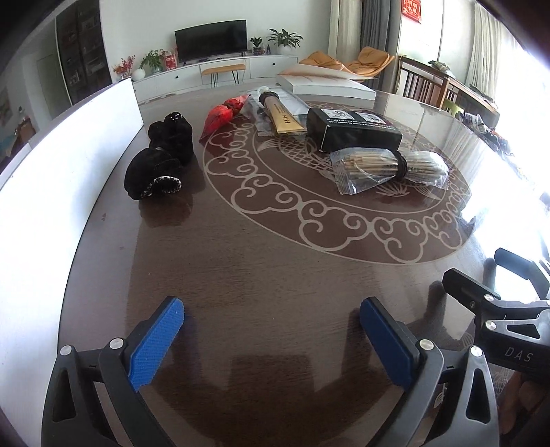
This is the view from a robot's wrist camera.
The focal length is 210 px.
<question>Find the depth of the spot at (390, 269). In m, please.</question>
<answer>0.129 m.</answer>
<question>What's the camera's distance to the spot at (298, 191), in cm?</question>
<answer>17.3 cm.</answer>
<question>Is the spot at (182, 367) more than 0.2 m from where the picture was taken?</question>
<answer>No.</answer>
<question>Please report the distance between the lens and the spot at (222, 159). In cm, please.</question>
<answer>20.4 cm.</answer>
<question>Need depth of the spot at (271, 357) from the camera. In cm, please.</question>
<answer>10.0 cm.</answer>
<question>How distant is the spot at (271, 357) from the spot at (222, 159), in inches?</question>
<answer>7.3 in.</answer>
